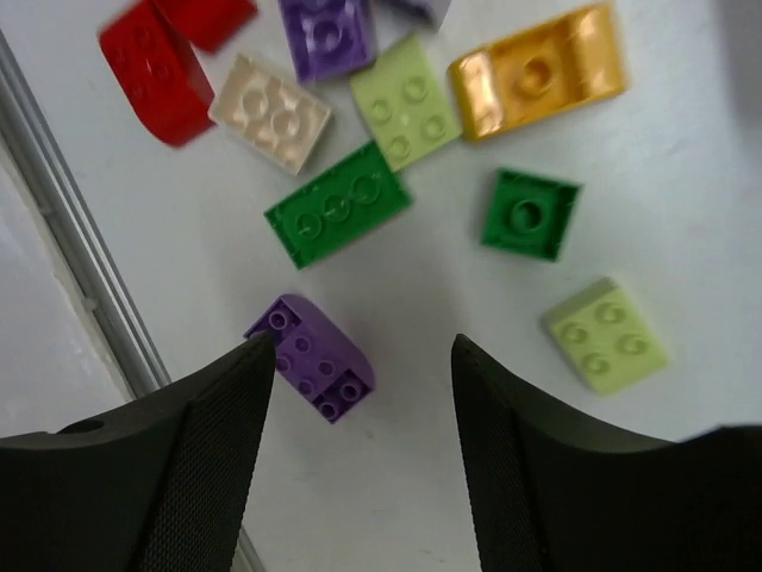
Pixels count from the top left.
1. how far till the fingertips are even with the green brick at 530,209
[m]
0.062 meters.
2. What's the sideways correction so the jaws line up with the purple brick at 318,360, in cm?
2.4 centimeters to the left.
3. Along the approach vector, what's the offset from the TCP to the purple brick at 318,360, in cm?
3.6 centimeters.
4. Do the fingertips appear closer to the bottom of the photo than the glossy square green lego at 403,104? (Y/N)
Y.
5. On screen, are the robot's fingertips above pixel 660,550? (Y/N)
Y.
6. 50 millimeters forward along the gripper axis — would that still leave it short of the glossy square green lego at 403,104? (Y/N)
Y.
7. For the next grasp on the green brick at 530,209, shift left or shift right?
Right.
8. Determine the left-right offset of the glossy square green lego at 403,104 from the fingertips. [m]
0.014 meters to the right.
